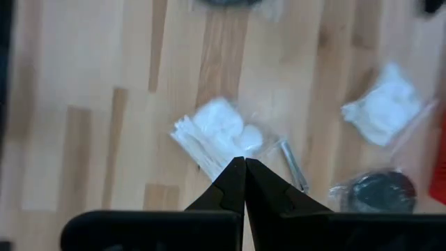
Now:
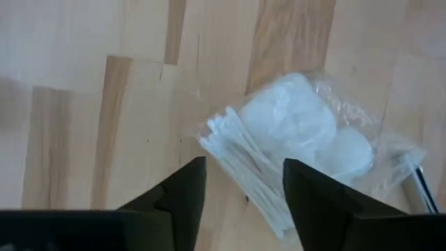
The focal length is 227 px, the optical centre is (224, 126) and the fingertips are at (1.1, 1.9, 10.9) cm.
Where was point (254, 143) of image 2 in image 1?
[201, 135]
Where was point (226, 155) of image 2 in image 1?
[186, 142]
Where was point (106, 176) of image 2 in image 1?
[114, 160]
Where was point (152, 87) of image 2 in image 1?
[142, 106]
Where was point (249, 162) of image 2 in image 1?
[199, 146]
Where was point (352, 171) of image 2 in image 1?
[251, 146]
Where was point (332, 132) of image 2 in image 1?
[240, 127]
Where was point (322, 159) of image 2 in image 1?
[233, 141]
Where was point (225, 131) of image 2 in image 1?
[184, 129]
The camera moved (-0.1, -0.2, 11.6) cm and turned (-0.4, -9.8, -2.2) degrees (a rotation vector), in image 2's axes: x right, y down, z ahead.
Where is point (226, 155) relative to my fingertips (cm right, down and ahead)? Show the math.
Match in image 1: (186, 142)
Lens distortion: small
Corrected for the turn = (186, 142) rotated by (0.4, 9.8, 2.2) degrees = (225, 139)
Parallax in y = 139 − 155 = -16 px
Pixels from centre = 139 − 126 = 13 px
Depth = (focal length × move down − pixels from centre × move ahead) ÷ parallax = (227 × (-0.2) − 13 × 11.6) ÷ (-16) = (-45.4 − 150.8) ÷ (-16) = -196.2 ÷ (-16) = 12.3 cm
Right of the camera = (x − centre x) × depth ÷ focal length = (226 − 224) × 12.3 ÷ 227 = 0.1 cm
Down from the camera = (y − centre y) × depth ÷ focal length = (155 − 126) × 12.3 ÷ 227 = 1.6 cm
From the fingertips = (right, down, depth) − fingertips = (0.1, 1.6, 12.3) − (1.1, 1.9, 10.9) = (-1.0, -0.3, 1.4) cm
Would closing now pinch that exact spot? maybe
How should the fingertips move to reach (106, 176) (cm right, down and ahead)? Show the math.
Match in image 1: (114, 160)
Lens distortion: small
Corrected for the turn = (114, 160) rotated by (0.4, 9.8, 2.2) degrees = (158, 153)
Parallax in x = 158 − 106 = 52 px
Pixels from centre = 158 − 224 = -66 px
Depth = (focal length × move right − pixels from centre × move ahead) ÷ parallax = (227 × (-0.1) − (-66) × 11.6) ÷ 52 = (-22.7 − (-765.6)) ÷ 52 = 742.9 ÷ 52 = 14.3 cm
Right of the camera = (x − centre x) × depth ÷ focal length = (106 − 224) × 14.3 ÷ 227 = -7.4 cm
Down from the camera = (y − centre y) × depth ÷ focal length = (176 − 126) × 14.3 ÷ 227 = 3.1 cm
From the fingertips = (right, down, depth) − fingertips = (-7.4, 3.1, 14.3) − (1.1, 1.9, 10.9) = (-8.5, 1.2, 3.4) cm
Would closing now pinch that exact spot? no
